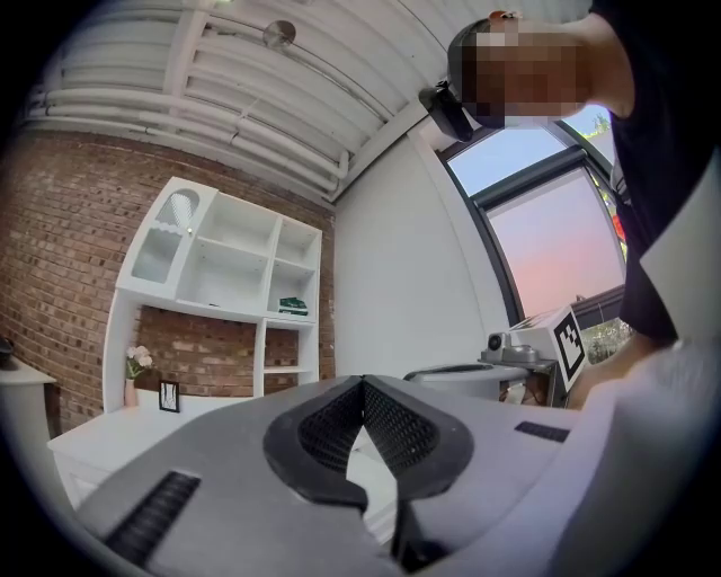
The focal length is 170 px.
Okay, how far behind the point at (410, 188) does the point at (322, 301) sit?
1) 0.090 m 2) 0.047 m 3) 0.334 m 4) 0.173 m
3
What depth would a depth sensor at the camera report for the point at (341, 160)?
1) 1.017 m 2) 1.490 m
2
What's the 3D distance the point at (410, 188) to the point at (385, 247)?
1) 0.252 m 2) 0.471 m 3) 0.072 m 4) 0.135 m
2
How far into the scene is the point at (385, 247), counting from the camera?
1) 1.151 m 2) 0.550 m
1
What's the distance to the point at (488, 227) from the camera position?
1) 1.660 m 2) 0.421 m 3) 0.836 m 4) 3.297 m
3
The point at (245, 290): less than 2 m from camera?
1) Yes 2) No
1
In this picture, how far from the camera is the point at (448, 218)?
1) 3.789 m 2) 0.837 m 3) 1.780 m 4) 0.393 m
2
